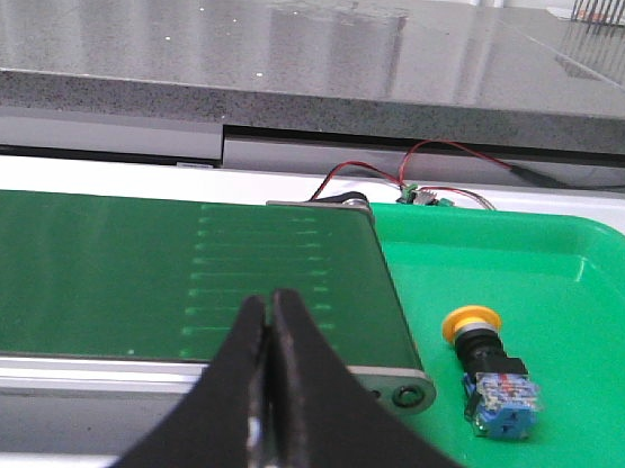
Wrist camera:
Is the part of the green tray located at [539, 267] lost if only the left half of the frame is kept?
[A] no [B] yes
B
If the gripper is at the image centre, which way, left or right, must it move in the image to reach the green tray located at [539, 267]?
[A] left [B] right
B
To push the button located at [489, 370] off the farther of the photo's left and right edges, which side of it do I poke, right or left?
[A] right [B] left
A
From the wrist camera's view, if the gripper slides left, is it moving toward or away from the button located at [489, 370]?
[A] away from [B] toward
A
